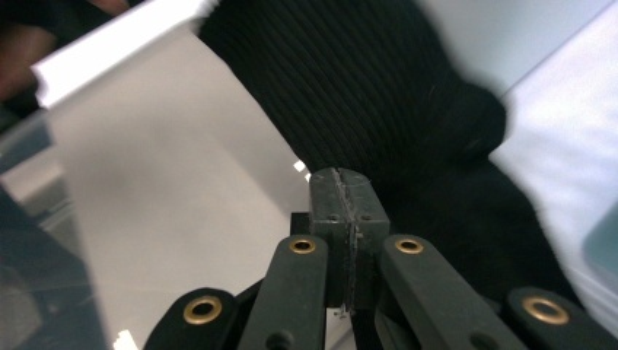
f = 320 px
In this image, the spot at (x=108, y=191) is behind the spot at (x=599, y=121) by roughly 56 millimeters.
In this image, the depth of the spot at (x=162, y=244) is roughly 172 millimeters.
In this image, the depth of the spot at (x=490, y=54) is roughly 185 millimeters.
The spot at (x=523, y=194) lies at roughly 133 millimeters from the camera.
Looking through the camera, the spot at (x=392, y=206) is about 115 millimeters away.
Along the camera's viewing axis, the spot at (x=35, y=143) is 261 millimeters out.
